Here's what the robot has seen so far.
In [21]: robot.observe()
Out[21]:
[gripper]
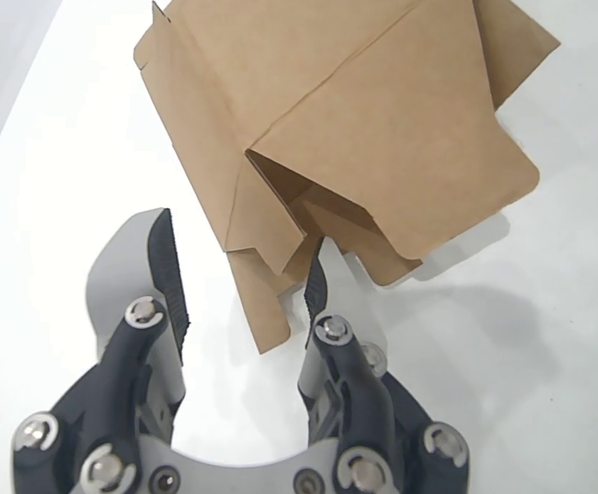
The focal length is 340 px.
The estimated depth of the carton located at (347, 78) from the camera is 10 cm.
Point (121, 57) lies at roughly 24 cm from the camera.
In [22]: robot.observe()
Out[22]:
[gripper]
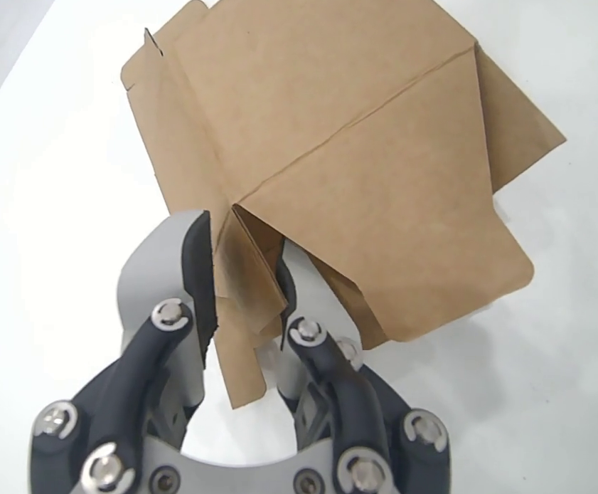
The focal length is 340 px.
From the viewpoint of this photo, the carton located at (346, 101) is 10 cm away.
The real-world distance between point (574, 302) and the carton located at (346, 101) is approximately 10 cm.
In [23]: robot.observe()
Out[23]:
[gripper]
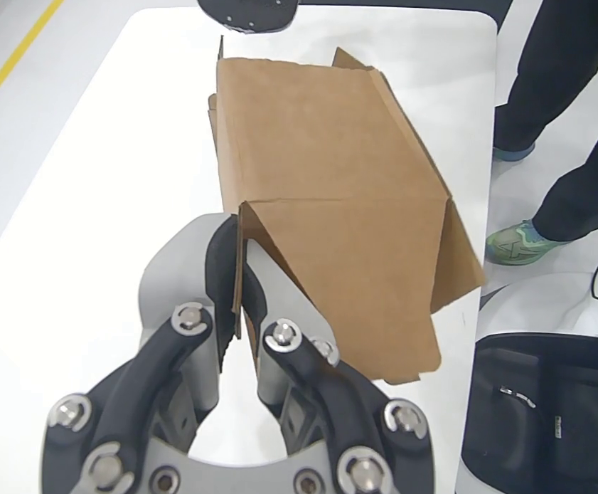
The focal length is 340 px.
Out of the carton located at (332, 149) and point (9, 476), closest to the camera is the carton located at (332, 149).
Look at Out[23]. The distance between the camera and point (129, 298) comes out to 37 cm.
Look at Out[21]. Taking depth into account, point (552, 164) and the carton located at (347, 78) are 8 cm apart.
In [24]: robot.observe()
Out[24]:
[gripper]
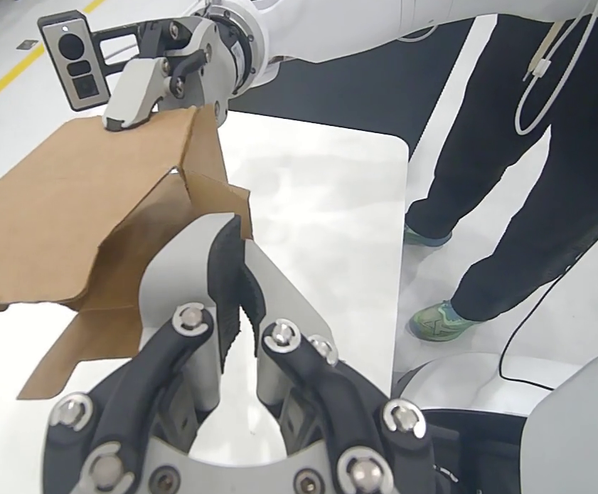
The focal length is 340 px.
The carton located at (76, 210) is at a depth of 11 cm.
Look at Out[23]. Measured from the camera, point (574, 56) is 75 cm away.
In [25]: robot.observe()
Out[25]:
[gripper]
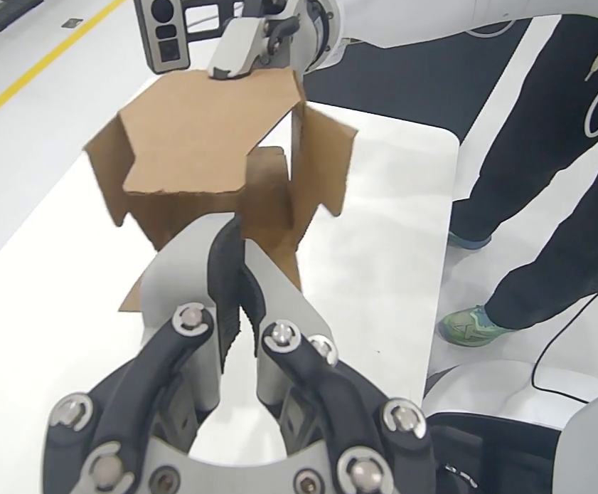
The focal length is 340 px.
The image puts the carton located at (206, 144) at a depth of 12 cm.
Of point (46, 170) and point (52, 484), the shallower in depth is point (52, 484).
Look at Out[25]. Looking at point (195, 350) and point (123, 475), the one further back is point (195, 350).
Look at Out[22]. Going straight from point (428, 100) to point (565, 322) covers 9 cm.
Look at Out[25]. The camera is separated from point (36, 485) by 30 cm.
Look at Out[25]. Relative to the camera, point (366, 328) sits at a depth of 42 cm.
